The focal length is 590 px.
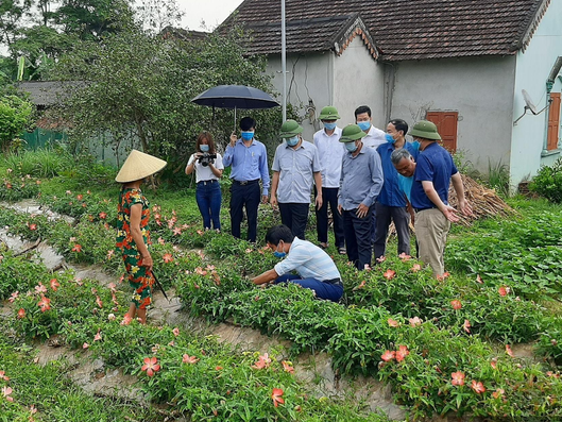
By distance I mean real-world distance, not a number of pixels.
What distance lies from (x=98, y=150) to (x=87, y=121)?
405 centimetres

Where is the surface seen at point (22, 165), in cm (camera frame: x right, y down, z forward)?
(-633, -112, 1438)

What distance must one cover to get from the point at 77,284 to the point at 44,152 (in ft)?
34.3

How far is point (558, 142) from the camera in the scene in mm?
16601

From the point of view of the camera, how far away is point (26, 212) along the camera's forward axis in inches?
378

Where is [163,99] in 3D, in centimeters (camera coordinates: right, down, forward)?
(-237, -224, 1184)

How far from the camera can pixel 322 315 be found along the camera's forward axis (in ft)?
15.5

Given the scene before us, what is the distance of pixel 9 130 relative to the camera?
657 inches

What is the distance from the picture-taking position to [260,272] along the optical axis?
6250 mm

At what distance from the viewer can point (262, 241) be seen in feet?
26.7

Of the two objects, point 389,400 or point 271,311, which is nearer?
point 389,400

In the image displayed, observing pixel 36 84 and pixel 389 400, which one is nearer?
pixel 389 400

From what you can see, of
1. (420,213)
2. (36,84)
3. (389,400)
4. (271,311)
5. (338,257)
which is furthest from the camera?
(36,84)

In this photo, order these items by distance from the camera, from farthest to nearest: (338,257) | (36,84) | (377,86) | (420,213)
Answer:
1. (36,84)
2. (377,86)
3. (338,257)
4. (420,213)

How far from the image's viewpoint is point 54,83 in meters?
15.0

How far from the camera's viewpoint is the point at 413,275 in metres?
5.21

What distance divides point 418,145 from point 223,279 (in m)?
2.88

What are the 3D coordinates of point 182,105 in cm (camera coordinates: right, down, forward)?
(-198, -210, 1180)

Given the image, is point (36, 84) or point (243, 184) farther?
point (36, 84)

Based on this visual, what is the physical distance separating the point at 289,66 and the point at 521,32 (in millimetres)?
5036

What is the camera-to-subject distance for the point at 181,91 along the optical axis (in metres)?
11.8

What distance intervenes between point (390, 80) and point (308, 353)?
36.0 ft

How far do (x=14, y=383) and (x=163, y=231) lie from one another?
4138 mm
